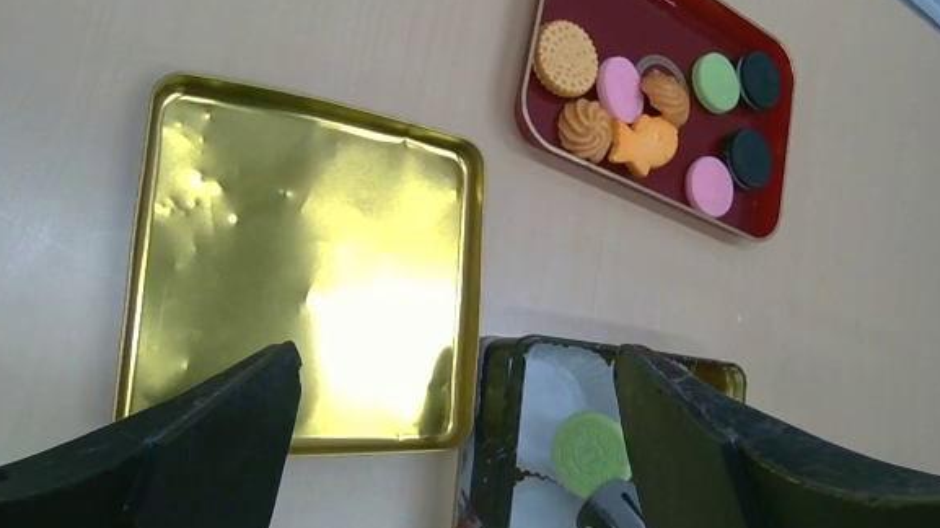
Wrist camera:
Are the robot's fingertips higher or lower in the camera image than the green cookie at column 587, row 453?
higher
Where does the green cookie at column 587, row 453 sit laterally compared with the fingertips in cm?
6.5 to the right
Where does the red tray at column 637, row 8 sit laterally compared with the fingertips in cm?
11.7 to the right
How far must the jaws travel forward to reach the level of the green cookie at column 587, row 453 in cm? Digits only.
7.0
